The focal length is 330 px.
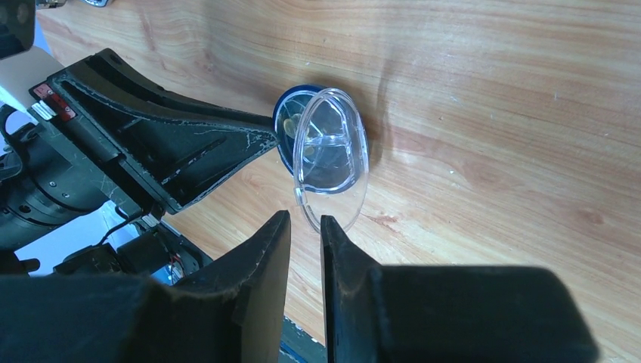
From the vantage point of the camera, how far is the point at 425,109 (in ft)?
0.570

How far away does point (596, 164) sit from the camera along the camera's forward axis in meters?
0.137

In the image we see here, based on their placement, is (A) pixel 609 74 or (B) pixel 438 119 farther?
(B) pixel 438 119

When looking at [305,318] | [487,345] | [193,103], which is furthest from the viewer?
[305,318]

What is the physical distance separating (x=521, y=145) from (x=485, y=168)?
0.020 metres

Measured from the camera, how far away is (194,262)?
0.474 m

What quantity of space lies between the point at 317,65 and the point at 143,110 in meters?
0.106

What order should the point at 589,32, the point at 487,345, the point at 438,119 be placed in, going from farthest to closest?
1. the point at 438,119
2. the point at 589,32
3. the point at 487,345

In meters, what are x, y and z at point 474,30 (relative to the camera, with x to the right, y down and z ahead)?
(0.071, -0.067, 0.144)

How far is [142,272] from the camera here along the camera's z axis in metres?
0.481

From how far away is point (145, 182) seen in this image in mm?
200

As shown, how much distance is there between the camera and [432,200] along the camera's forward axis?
0.194 meters

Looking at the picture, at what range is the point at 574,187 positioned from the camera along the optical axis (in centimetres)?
14.5

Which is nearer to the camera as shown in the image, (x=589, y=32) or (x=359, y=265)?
(x=359, y=265)

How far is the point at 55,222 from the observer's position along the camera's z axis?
21.0 cm

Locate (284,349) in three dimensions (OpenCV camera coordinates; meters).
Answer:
(-0.042, 0.219, 0.416)

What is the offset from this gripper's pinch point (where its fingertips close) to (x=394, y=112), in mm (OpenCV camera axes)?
(50, -57, 36)

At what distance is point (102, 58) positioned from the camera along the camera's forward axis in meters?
0.193

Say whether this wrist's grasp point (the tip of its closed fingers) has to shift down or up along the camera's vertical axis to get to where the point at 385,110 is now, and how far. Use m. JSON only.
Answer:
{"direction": "up", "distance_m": 0.058}

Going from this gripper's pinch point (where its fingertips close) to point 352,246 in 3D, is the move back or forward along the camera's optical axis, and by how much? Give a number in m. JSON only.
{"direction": "back", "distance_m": 0.048}

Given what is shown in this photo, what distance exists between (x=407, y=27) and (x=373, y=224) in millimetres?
130

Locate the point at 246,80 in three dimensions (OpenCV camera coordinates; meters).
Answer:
(-0.056, -0.077, 0.253)

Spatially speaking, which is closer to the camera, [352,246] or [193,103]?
[352,246]

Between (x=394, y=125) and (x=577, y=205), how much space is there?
0.096 metres

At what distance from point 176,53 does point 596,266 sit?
1.107 feet

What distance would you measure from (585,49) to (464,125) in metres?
0.055

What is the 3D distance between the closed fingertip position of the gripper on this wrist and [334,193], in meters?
0.077
